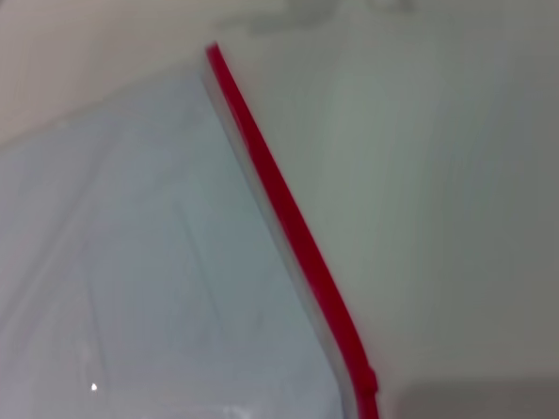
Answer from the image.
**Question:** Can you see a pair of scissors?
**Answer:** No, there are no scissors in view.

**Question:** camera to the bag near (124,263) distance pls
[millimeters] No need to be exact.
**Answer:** about 298 mm

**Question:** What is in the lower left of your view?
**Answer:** A translucent, whitish plastic bag or sleeve.

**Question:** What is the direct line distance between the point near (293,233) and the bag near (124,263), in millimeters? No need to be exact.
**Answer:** about 91 mm

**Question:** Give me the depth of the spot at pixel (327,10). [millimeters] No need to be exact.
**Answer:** about 342 mm

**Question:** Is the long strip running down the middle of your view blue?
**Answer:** No, the long strip is red, not blue.

